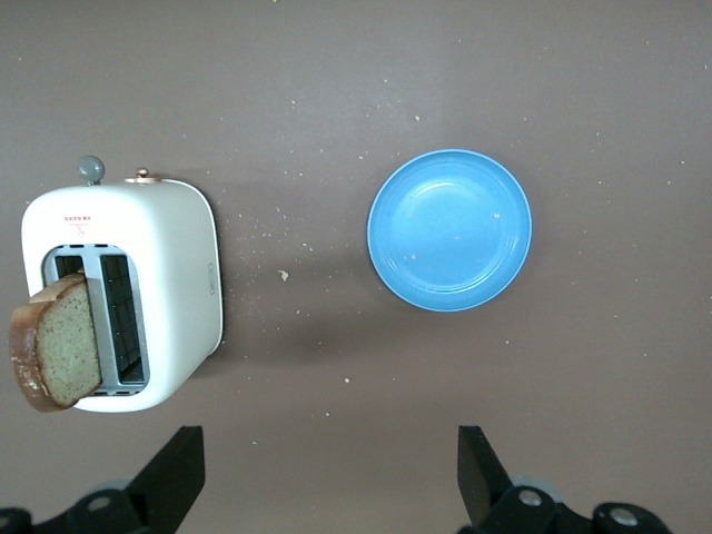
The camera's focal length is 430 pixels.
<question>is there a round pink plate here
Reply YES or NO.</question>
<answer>NO</answer>
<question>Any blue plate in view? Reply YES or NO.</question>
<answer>YES</answer>
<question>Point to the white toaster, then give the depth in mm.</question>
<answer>(x=168, y=278), 406 millimeters</answer>
